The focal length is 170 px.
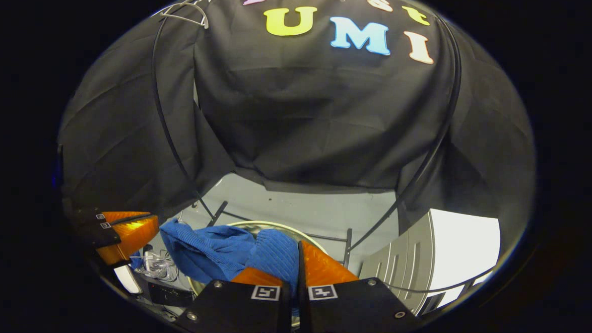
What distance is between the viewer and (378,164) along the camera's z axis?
3.089 feet

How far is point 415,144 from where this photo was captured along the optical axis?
788 millimetres

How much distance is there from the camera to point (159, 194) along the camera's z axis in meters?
0.77

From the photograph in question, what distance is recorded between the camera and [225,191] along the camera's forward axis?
105.5cm

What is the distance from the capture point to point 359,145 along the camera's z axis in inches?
34.13

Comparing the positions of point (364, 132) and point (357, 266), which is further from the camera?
point (364, 132)

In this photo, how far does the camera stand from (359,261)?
0.67m

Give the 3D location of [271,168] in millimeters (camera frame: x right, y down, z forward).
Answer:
(-163, 15, 1059)

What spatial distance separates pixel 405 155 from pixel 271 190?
918 millimetres

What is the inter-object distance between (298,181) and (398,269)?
0.88 meters

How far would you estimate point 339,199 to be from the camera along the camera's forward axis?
99.8cm

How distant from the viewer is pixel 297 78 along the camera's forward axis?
739mm

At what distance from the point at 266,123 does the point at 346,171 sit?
23.41 inches

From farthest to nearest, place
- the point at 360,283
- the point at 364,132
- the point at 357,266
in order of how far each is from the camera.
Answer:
the point at 364,132 → the point at 357,266 → the point at 360,283

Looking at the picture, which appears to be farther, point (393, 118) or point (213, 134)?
point (213, 134)

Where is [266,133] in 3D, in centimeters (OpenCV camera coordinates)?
(-17.6, -22.5, 94.5)

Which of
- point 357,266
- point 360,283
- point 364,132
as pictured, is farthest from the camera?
point 364,132

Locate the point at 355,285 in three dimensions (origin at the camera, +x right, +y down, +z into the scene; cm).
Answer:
(3.3, 7.3, 5.9)

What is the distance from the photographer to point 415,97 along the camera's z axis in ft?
2.13

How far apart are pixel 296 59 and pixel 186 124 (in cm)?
80.6

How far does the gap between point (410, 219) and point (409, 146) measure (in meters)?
0.56

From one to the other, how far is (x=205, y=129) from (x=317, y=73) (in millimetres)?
833

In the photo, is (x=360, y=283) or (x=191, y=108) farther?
(x=191, y=108)
